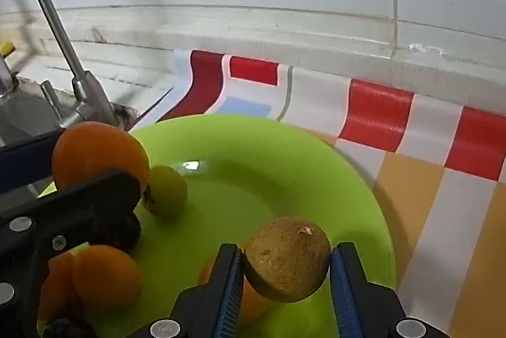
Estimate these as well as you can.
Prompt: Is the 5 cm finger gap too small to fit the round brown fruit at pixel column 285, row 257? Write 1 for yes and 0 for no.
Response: 0

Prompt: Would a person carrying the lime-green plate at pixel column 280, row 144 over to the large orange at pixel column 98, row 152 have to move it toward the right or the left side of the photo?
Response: left

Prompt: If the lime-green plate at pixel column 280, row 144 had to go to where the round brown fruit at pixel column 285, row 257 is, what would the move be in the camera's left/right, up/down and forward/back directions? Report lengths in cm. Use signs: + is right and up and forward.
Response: (0.3, -3.4, -11.3)

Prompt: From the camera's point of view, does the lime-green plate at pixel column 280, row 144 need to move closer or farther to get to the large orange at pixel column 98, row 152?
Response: closer

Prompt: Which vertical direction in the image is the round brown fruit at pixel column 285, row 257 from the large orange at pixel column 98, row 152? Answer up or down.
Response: down

